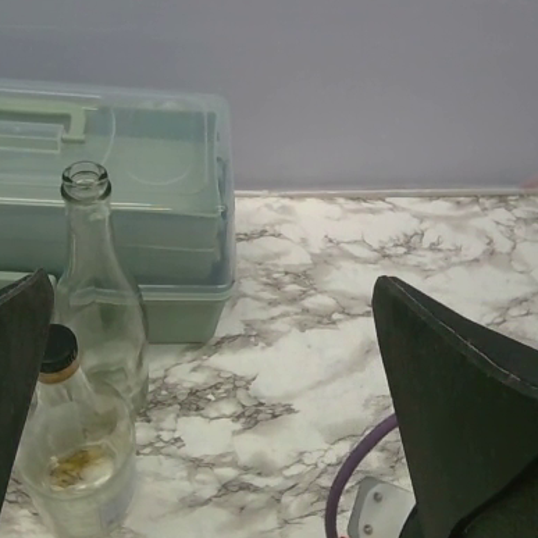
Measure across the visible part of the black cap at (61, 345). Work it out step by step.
Actual size: about 2.6 cm
Edge pixels: (56, 372), (66, 327)
Size in the image = sqrt((66 - 56)^2 + (372 - 327)^2) = 46 px
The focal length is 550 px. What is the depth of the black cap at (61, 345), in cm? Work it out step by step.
Distance from the camera = focal length * actual size / size in the image = 550 * 2.6 / 46 = 31.1 cm
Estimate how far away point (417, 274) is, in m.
0.726
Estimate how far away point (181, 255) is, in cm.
51.2
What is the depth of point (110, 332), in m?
0.440
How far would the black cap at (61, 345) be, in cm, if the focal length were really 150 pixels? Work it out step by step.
Distance from the camera = focal length * actual size / size in the image = 150 * 2.6 / 46 = 8.5 cm
